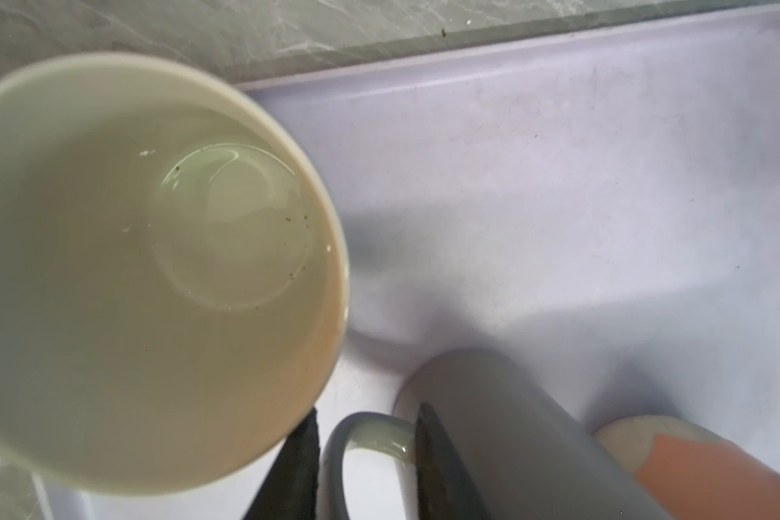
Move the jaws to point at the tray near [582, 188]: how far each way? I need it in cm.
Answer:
10.5 to the right; 2.2 up
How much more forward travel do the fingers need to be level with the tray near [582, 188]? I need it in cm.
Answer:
9.8
